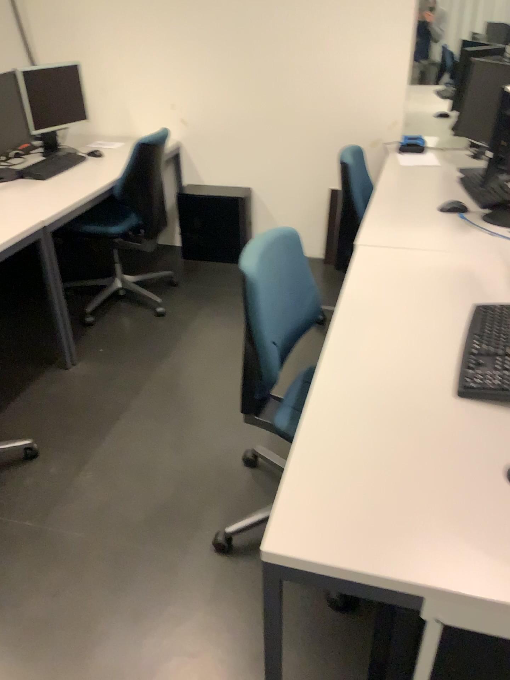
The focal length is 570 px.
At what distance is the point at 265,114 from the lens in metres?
3.51

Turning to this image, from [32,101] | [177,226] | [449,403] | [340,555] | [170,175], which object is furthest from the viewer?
[177,226]

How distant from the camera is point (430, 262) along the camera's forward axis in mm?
1965

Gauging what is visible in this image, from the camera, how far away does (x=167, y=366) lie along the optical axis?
2.76 metres

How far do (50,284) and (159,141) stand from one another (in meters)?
1.41

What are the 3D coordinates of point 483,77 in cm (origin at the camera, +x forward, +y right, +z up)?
(280, 113, 126)

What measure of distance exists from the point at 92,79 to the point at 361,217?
2227mm

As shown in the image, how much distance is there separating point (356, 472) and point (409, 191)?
207cm

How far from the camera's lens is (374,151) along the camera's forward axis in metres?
3.41

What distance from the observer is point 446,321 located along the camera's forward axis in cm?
160

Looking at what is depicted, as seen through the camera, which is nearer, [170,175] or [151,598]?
[151,598]

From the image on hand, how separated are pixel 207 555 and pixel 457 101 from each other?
98.7 inches

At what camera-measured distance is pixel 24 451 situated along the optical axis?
7.20 ft

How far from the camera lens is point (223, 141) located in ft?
12.0

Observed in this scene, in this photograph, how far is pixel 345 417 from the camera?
1229 mm

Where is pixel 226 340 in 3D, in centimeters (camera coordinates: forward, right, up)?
(299, -15, -4)

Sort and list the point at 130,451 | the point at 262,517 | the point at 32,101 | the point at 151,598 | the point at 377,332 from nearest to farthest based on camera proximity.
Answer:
the point at 377,332
the point at 151,598
the point at 262,517
the point at 130,451
the point at 32,101

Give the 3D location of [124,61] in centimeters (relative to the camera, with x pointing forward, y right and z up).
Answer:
(359, -82, 172)

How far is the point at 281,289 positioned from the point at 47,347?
5.72ft

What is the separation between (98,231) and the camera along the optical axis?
2.97m

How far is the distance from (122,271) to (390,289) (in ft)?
7.96

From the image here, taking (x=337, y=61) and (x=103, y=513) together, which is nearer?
(x=103, y=513)

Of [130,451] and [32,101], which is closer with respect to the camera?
[130,451]
